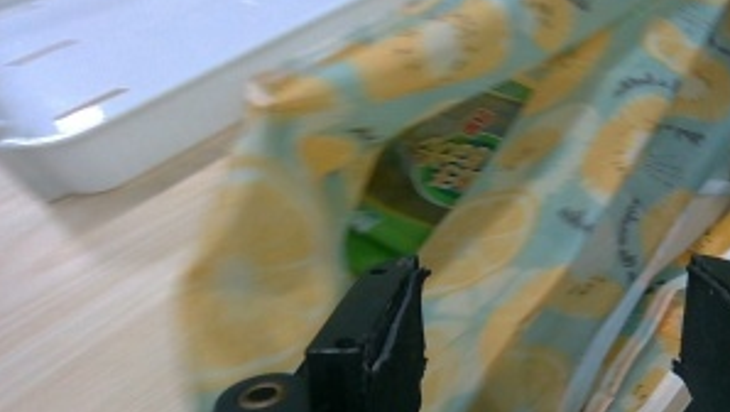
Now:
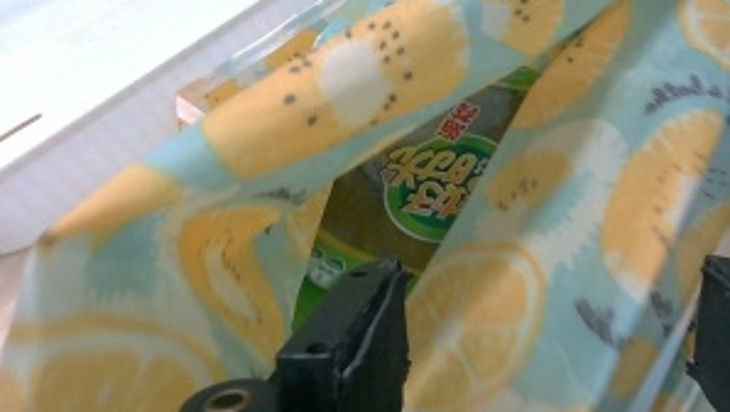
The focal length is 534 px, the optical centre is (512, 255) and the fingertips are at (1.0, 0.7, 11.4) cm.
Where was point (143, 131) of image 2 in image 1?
[216, 107]
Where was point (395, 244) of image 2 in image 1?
[420, 206]
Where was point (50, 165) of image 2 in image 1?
[141, 125]
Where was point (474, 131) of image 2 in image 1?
[487, 130]
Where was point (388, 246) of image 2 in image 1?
[415, 208]
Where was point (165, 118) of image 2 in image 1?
[235, 99]
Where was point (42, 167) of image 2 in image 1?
[136, 125]
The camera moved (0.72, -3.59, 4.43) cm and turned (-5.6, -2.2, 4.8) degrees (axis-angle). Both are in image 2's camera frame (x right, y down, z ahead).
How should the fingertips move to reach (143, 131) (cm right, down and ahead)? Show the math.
Match in image 1: (216, 107)
Lens distortion: small
With the camera's turn undone = (216, 107) rotated by (5.6, 2.2, -4.8) degrees = (220, 78)
Disparity in x = 220 - 143 = 77 px
Pixels from centre = 220 - 512 = -292 px
Depth = (focal length × move right - pixels from centre × move ahead) / disparity = (534 × 0.72 - (-292) × 4.43) / 77 = (384.48 - (-1293.56)) / 77 = 1678.04 / 77 = 21.8 cm
Right of the camera ≈ -15.3 cm
Down from the camera ≈ -5.1 cm
From the fingertips = (right, down, depth) - fingertips = (-15.3, -5.1, 21.8) - (1.0, 0.7, 11.4) = (-16.3, -5.8, 10.4) cm
Would the fingertips close on that exact spot? no
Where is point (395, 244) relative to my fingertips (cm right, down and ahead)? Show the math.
Match in image 1: (420, 206)
Lens distortion: small
With the camera's turn undone = (420, 206) rotated by (5.6, 2.2, -4.8) degrees = (434, 160)
Disparity in y = 160 - 244 = -84 px
Pixels from centre = 160 - 255 = -95 px
Depth = (focal length × move down - pixels from centre × move ahead) / disparity = (534 × (-3.59) - (-95) × 4.43) / (-84) = (-1917.06 - (-420.85)) / (-84) = -1496.21 / (-84) = 17.8 cm
Right of the camera = (x - centre x) × depth / focal length = (395 - 512) × 17.8 / 534 = -3.9 cm
Down from the camera = (y - centre y) × depth / focal length = (244 - 255) × 17.8 / 534 = -0.4 cm
From the fingertips = (right, down, depth) - fingertips = (-3.9, -0.4, 17.8) - (1.0, 0.7, 11.4) = (-4.9, -1.1, 6.4) cm
Would the fingertips close on that exact spot? no
